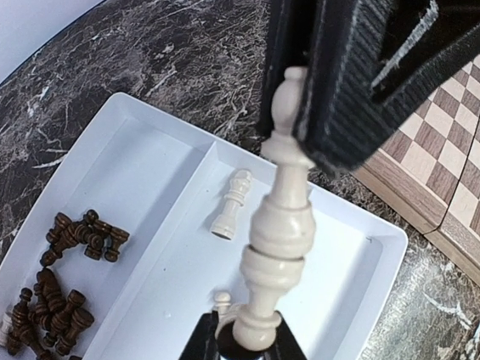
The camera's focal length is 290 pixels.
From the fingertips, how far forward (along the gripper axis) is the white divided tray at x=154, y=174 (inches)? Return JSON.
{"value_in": 6.1}
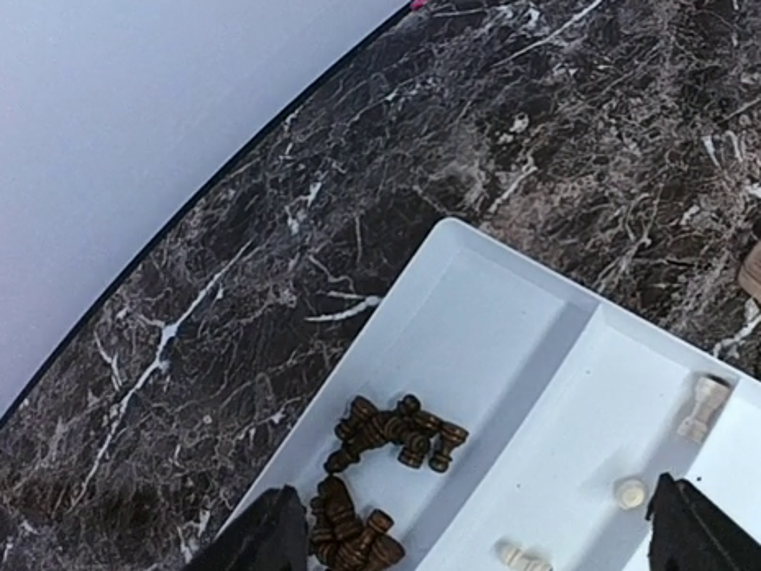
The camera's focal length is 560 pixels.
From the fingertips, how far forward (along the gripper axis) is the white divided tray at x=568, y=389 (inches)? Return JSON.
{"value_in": 6.5}
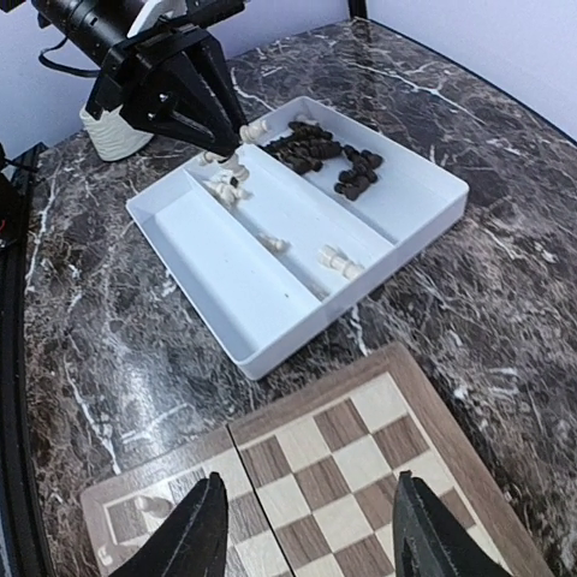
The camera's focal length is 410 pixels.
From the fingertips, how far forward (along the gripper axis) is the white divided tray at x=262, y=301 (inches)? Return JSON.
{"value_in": 10.5}
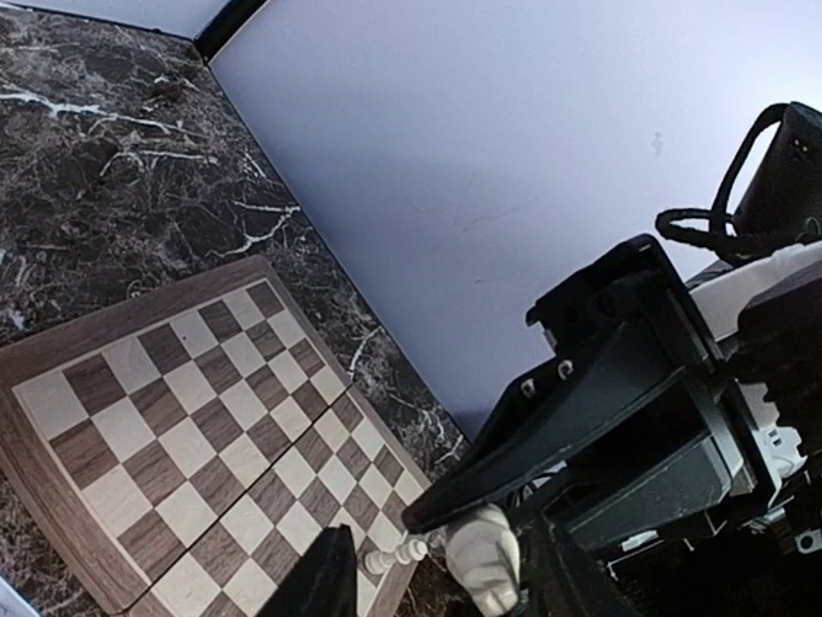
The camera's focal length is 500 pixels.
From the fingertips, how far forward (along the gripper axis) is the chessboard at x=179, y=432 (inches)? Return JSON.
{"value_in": 5.5}
